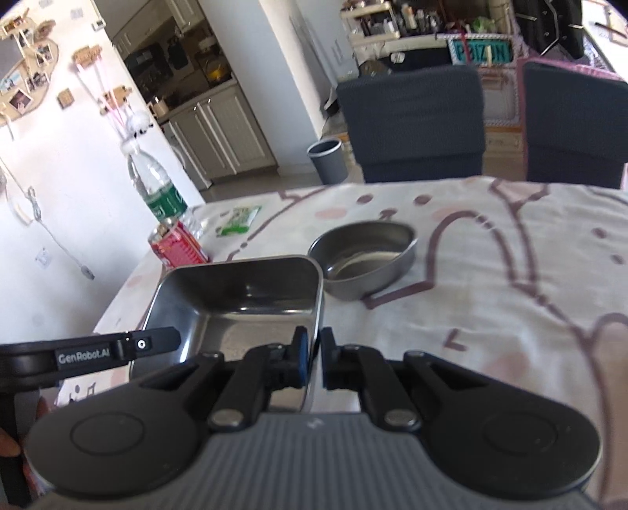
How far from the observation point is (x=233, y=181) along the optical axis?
2610mm

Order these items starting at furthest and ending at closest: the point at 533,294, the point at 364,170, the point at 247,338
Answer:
1. the point at 364,170
2. the point at 533,294
3. the point at 247,338

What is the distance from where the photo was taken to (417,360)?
83 millimetres

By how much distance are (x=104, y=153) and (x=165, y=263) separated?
74.6cm

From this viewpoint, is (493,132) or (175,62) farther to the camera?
(175,62)

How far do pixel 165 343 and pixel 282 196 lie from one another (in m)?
0.385

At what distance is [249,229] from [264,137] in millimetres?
1927

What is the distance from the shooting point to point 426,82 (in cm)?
57.4

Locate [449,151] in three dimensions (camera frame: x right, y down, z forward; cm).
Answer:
(37.0, -31.5, 69.5)

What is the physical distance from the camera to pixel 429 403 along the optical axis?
0.211 feet

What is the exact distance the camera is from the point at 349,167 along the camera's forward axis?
1.991 metres

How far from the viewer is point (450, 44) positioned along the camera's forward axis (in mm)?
1151

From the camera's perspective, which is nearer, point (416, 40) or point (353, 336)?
point (353, 336)

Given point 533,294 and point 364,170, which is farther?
point 364,170

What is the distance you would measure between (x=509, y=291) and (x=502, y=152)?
1783mm

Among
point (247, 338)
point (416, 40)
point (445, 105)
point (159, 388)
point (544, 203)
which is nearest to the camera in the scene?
point (159, 388)

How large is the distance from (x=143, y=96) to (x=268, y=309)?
3496 mm

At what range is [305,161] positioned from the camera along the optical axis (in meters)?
2.168

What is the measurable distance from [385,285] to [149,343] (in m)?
0.230

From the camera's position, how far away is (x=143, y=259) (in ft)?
1.842

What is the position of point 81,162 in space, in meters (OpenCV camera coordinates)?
(-0.788, -0.352, 0.705)

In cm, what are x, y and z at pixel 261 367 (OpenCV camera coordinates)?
(-1.5, 2.9, 8.1)

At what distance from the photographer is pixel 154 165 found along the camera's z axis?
419mm
